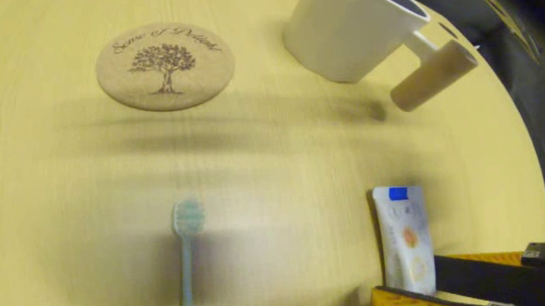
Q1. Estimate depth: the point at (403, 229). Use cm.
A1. 16.7

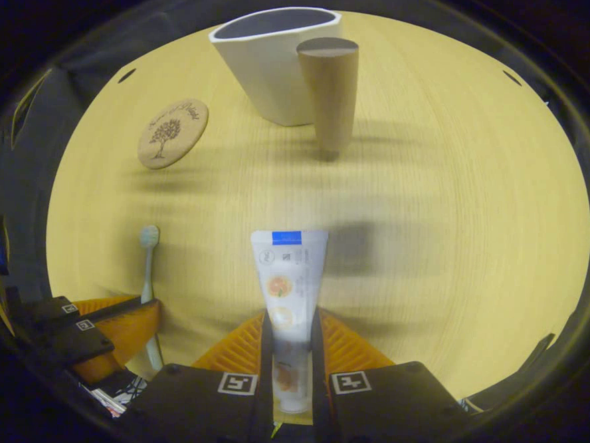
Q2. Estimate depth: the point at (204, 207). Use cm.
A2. 14.3

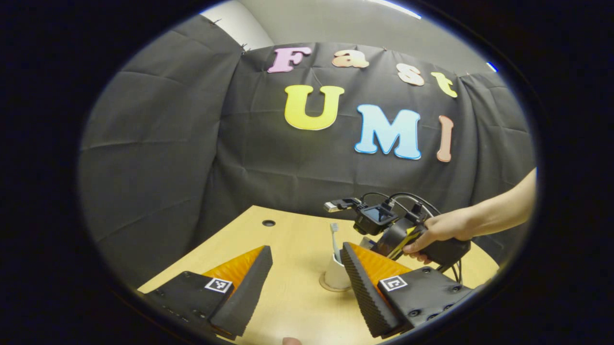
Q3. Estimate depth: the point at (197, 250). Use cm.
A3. 35.2

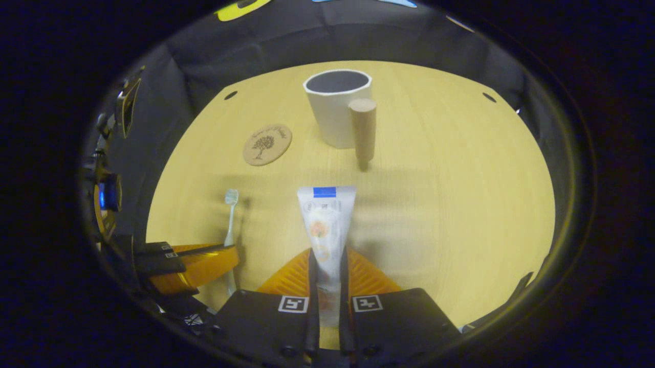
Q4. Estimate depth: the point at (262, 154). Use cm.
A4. 21.9

